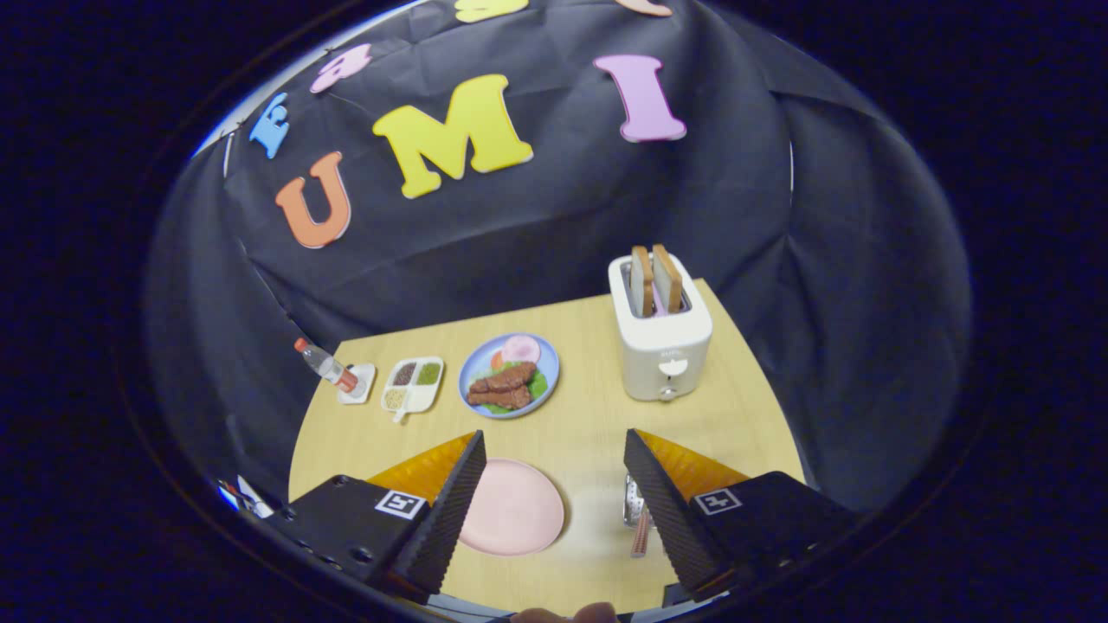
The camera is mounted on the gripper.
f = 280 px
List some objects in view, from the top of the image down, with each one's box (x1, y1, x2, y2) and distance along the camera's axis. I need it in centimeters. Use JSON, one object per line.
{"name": "yellow letter", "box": [372, 74, 533, 199], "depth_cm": 51.8}
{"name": "bread slice", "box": [653, 244, 682, 313], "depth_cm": 35.6}
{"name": "bread slice", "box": [630, 246, 654, 318], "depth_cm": 36.5}
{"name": "white toaster", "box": [609, 254, 712, 401], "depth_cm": 31.6}
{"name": "blue plate", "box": [459, 332, 560, 419], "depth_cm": 53.3}
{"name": "white divided sauce dish", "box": [381, 356, 444, 423], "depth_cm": 49.3}
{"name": "brown meat", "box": [469, 362, 537, 393], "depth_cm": 46.6}
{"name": "brown meat", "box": [467, 386, 532, 409], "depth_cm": 43.5}

